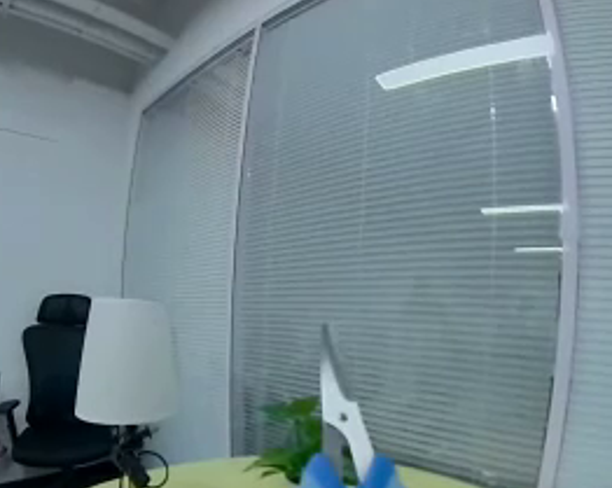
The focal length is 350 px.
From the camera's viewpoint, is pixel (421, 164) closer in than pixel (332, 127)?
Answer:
yep
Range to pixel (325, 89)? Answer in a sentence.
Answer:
From the lens, pixel (325, 89) is about 123 cm away.
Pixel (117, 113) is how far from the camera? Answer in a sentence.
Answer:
The estimated depth of pixel (117, 113) from the camera is 238 cm.
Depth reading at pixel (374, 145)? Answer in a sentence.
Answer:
Relative to the camera, pixel (374, 145) sits at a depth of 105 cm.
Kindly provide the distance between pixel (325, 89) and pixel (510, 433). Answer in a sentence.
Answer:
The vector from pixel (325, 89) to pixel (510, 433) has a length of 118 cm.
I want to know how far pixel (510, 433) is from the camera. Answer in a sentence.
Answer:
Pixel (510, 433) appears at a camera distance of 63 cm.
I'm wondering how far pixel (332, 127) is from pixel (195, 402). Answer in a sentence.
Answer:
The Euclidean distance from pixel (195, 402) to pixel (332, 127) measures 121 cm.
